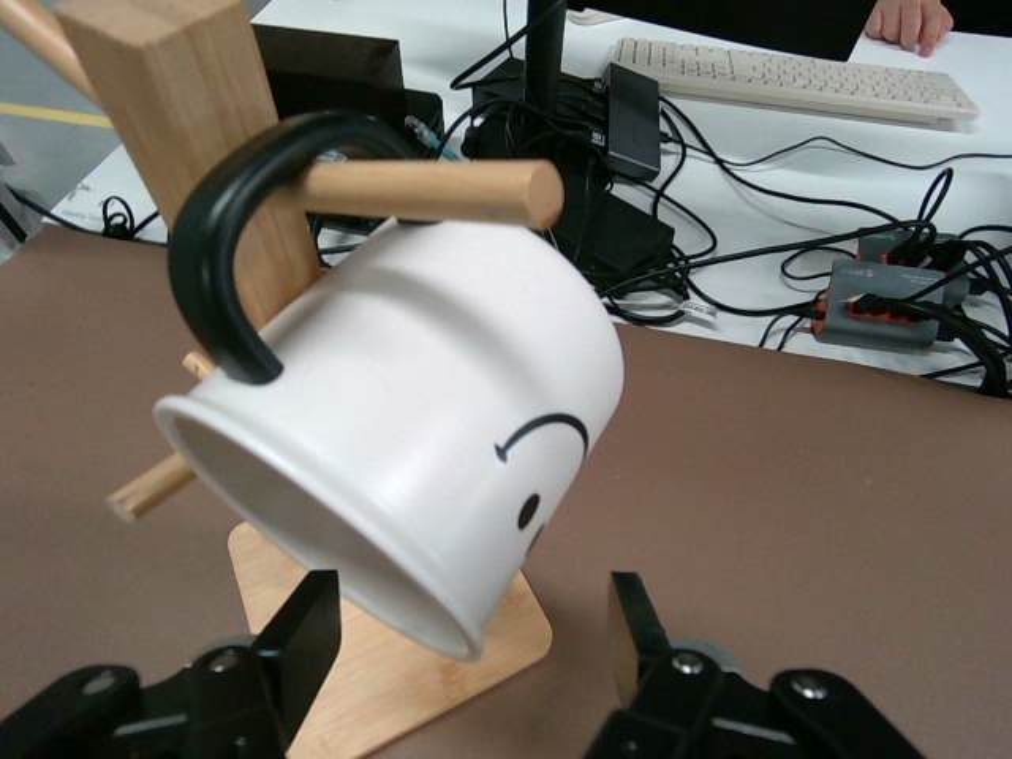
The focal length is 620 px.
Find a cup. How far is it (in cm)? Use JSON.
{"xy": [405, 426], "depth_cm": 11.9}
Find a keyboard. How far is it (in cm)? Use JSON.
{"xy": [883, 94], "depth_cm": 74.0}
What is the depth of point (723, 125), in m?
0.731
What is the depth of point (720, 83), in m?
0.744
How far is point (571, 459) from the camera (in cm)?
14.8
